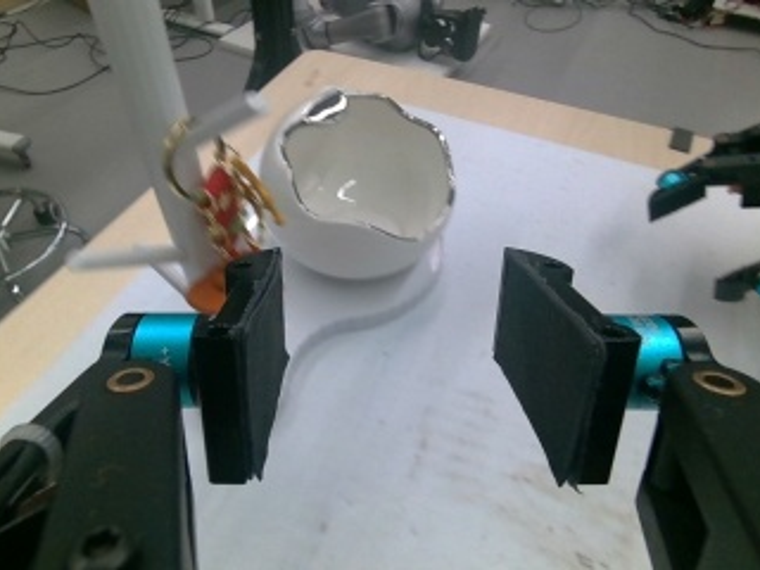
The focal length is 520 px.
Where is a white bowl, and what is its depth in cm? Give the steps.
Location: (355, 169)
Edges: (357, 93), (357, 279)
Span in pixels = 279 − 93 = 186 px
Physical span ≈ 12.9 cm
Distance = focal length × physical span / span in pixels = 520 × 12.9 / 186 = 36.1 cm
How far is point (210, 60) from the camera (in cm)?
188.8
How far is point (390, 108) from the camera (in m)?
0.36
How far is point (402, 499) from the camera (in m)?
0.29
